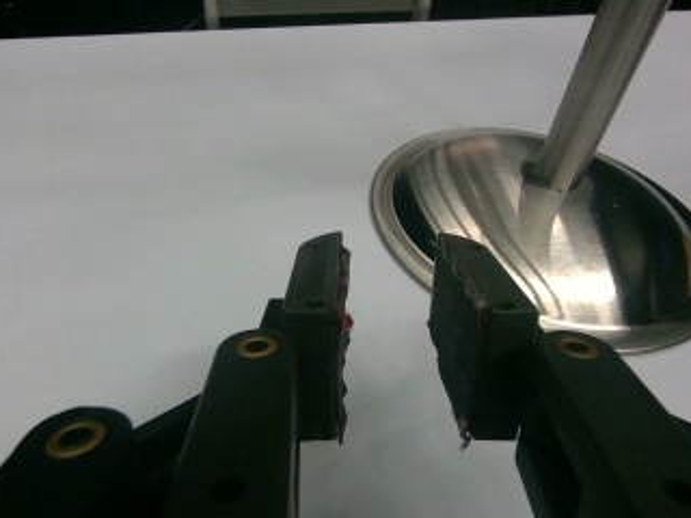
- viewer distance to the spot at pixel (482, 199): 206 mm
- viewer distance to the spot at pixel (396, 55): 334 mm
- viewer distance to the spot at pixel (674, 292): 174 mm
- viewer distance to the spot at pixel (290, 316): 75 mm
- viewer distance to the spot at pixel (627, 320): 163 mm
